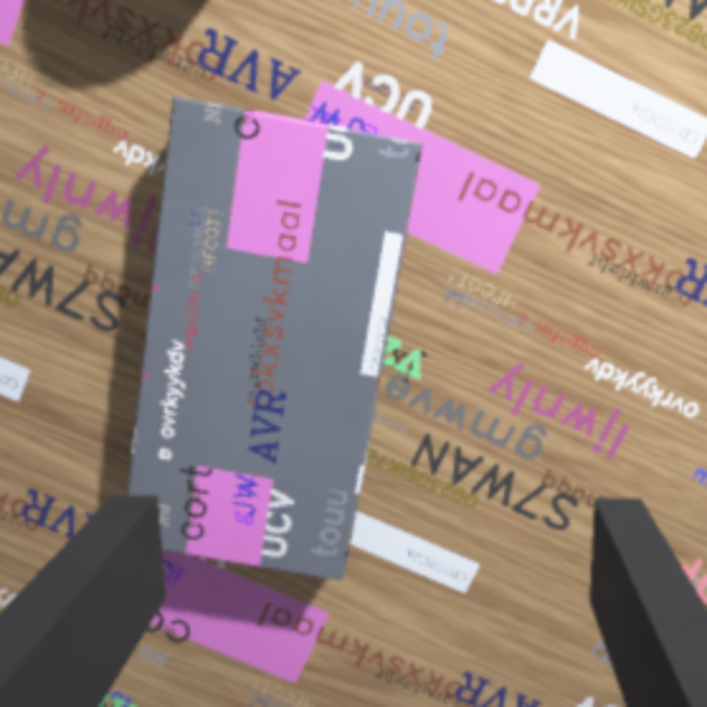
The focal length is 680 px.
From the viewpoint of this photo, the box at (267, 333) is 19 centimeters away.
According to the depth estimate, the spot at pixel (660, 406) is 20 centimeters from the camera.
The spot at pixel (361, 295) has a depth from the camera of 18 centimeters.
